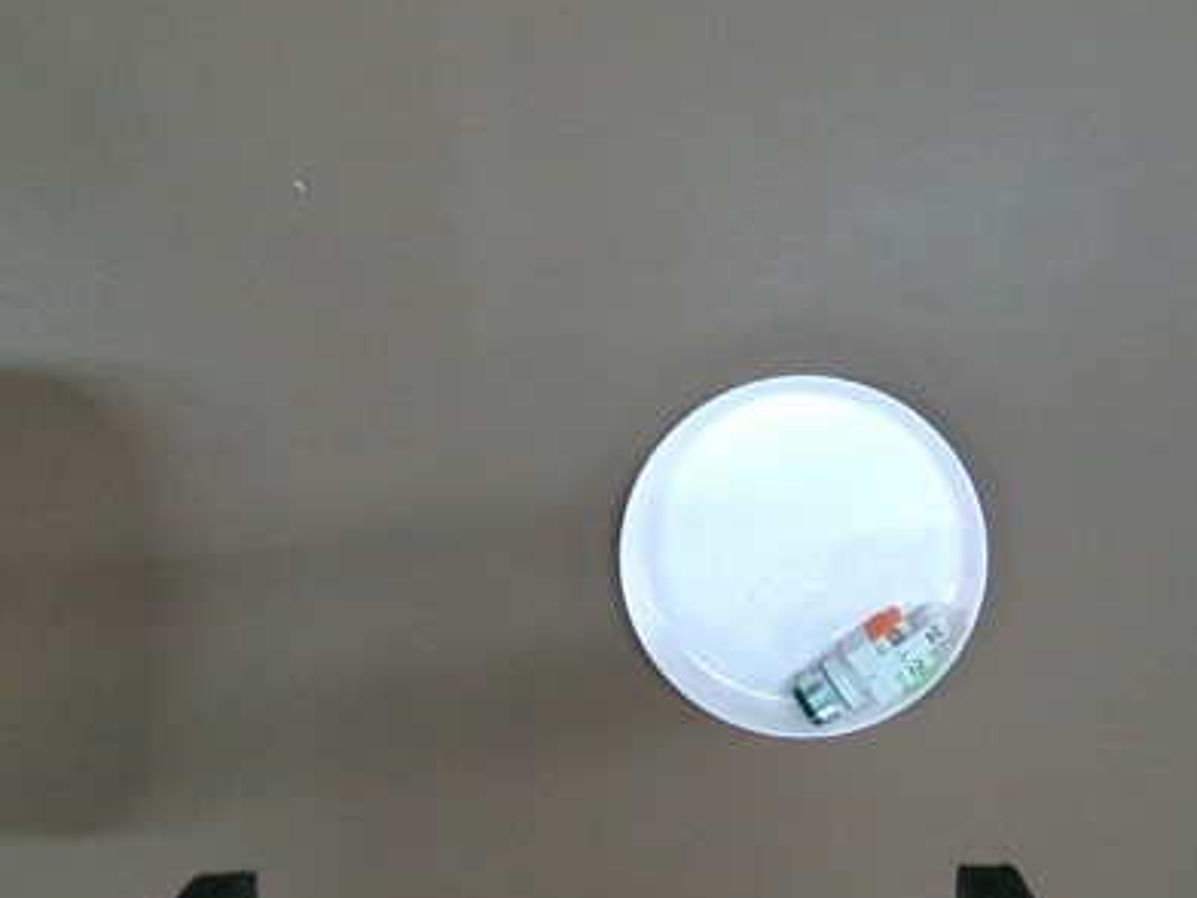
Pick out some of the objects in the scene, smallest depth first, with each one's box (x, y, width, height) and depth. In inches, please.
small white bottle: [791, 602, 162, 125], 22.8 in
white round plate: [620, 376, 366, 363], 23.9 in

